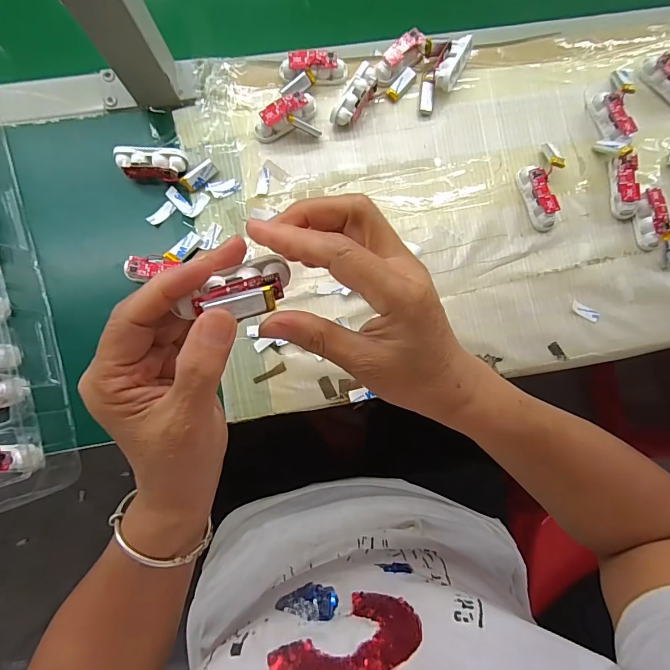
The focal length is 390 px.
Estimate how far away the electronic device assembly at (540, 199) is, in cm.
36.3
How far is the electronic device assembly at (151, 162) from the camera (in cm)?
35.0
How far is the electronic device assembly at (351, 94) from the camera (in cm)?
36.4
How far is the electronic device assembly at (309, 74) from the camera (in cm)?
36.4
